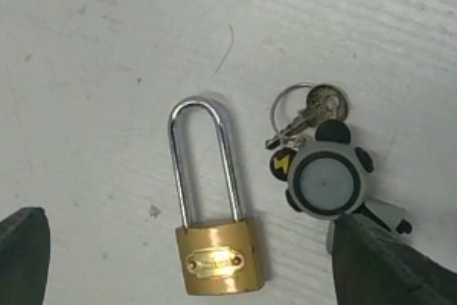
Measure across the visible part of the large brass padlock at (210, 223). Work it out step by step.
Real size: about 7.5 cm
Endpoints: (181, 101), (228, 294)
Size in pixels = sqrt((228 - 181)^2 + (294 - 101)^2) = 199 px
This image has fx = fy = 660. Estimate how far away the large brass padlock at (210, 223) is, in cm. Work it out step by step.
Depth = focal length * real size / size in pixels = 660 * 7.5 / 199 = 24.9 cm
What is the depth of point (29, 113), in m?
0.28
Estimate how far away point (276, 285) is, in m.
0.25
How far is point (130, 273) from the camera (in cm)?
27.3
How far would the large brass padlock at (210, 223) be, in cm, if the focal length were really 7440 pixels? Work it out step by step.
Depth = focal length * real size / size in pixels = 7440 * 7.5 / 199 = 280.4 cm
